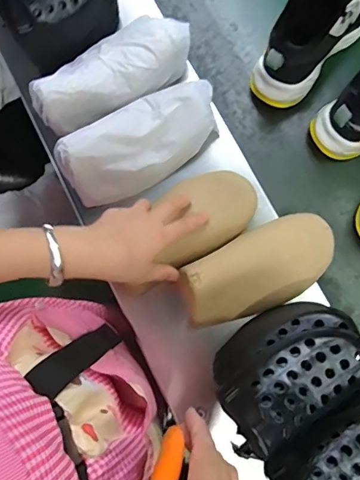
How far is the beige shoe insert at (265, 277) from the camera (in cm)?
53.2
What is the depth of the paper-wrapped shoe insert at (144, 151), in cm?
58.3
